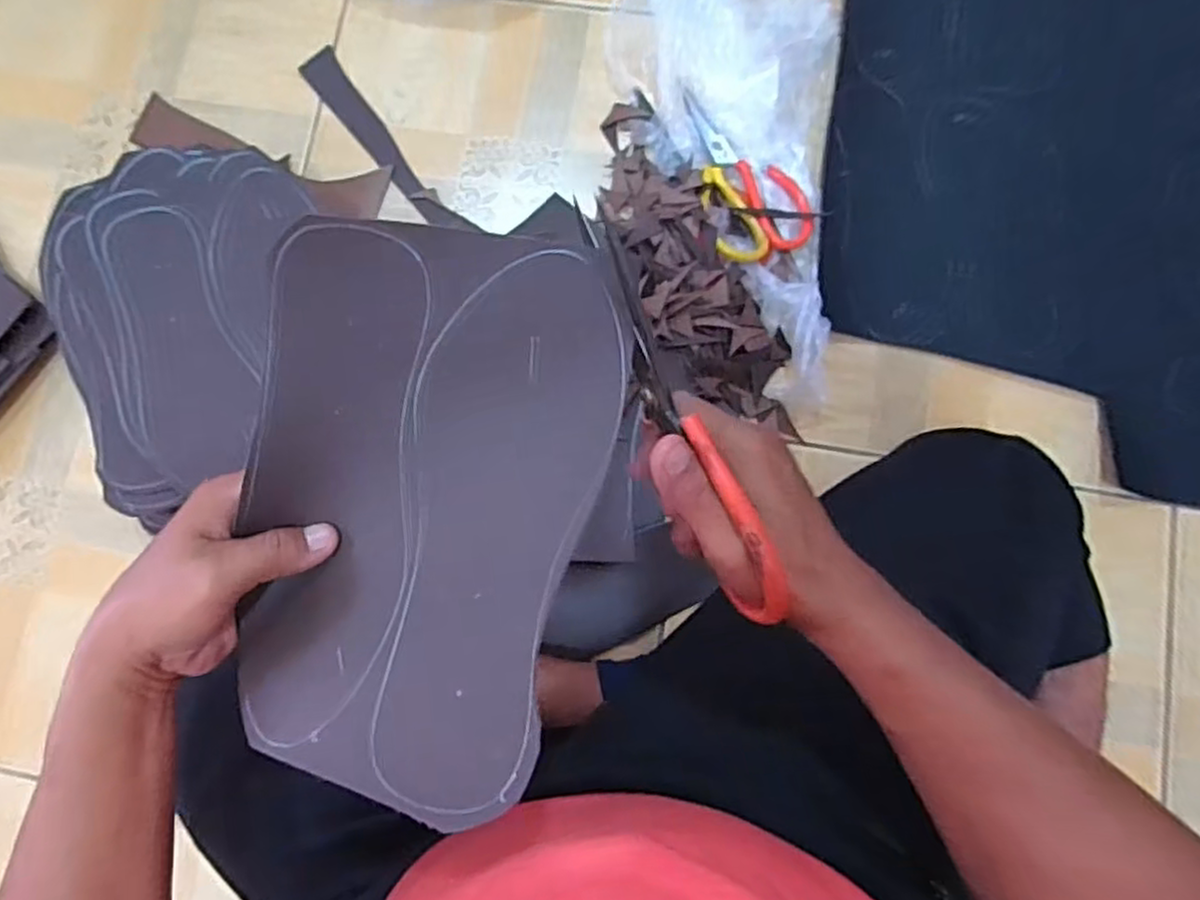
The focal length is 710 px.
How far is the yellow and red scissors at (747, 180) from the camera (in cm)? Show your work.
Edge pixels: (690, 93), (727, 260)
True size parallel to the image plane ~ 15.6 cm
Apparent size = sqrt((727 - 690)**2 + (260 - 93)**2) = 171 px
Depth = focal length * true size / apparent size = 710 * 15.6 / 171 = 64.8 cm
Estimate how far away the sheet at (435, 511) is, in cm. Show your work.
Edge pixels: (462, 229), (377, 804)
True size parallel to the image plane ~ 26.8 cm
Apparent size = sqrt((462 - 377)**2 + (804 - 229)**2) = 581 px
Depth = focal length * true size / apparent size = 710 * 26.8 / 581 = 32.8 cm
